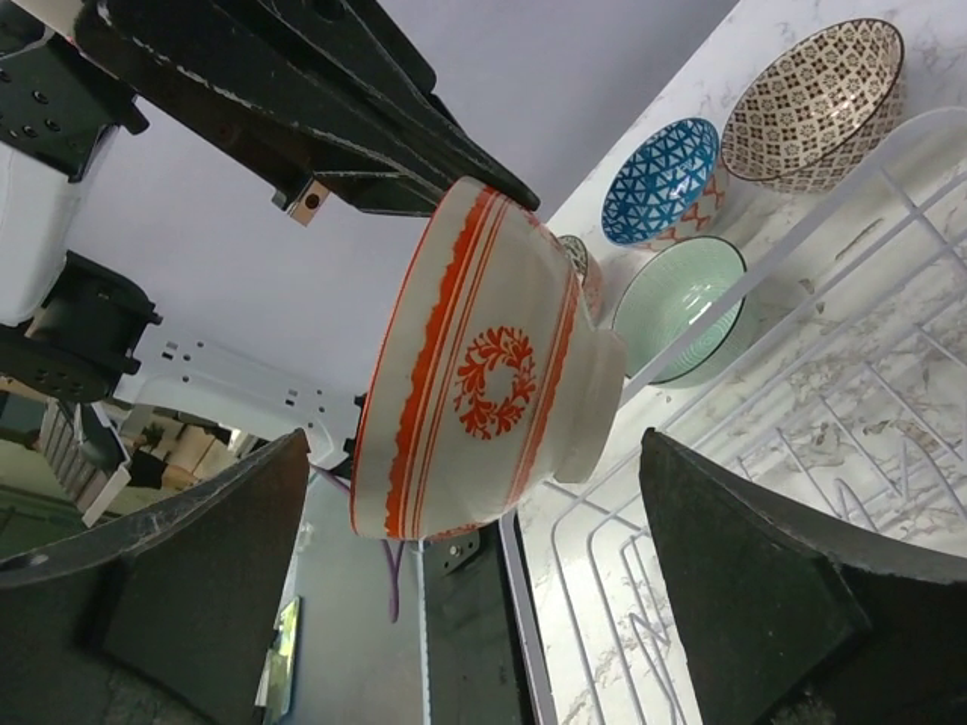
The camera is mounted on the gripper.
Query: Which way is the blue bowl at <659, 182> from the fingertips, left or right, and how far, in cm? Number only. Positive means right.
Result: +16.3
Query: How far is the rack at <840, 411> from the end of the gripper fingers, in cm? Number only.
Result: 28.7
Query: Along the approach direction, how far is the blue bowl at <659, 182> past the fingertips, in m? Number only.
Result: 0.381
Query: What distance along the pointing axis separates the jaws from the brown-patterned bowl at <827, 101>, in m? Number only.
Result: 0.331
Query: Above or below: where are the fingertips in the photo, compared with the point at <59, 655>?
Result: above
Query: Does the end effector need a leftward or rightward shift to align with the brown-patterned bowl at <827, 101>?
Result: right
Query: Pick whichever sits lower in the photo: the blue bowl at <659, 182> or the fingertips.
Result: the fingertips
